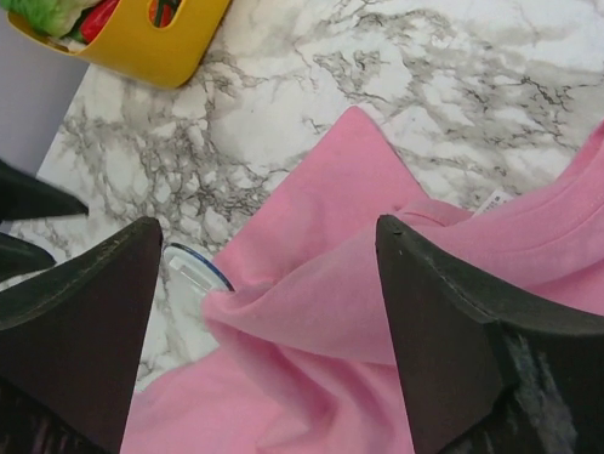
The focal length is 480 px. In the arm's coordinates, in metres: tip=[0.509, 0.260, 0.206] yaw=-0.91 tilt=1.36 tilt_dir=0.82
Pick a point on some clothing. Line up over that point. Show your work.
Clothing: pixel (300, 380)
Spot straight below the gripper: (457, 301)
Error right in the picture ≈ -0.082 m
Error up in the picture ≈ -0.042 m
Picture right, in the arm's axes = (cos(yaw), sin(yaw)) = (cos(-0.91), sin(-0.91)) = (0.614, -0.790)
Picture up, in the arm's axes = (-sin(yaw), cos(yaw)) = (0.790, 0.614)
Move = error right × picture right + error up × picture up = -0.082 × (0.614, -0.790) + (-0.042) × (0.790, 0.614) = (-0.084, 0.039) m
New position = tip + move = (0.509, 0.260) + (-0.084, 0.039) = (0.425, 0.299) m
Length of the move = √((-0.084)² + 0.039²) = 0.093 m
Lined up before moving (within 0.02 m)? 0.093 ≥ 0.02, so no
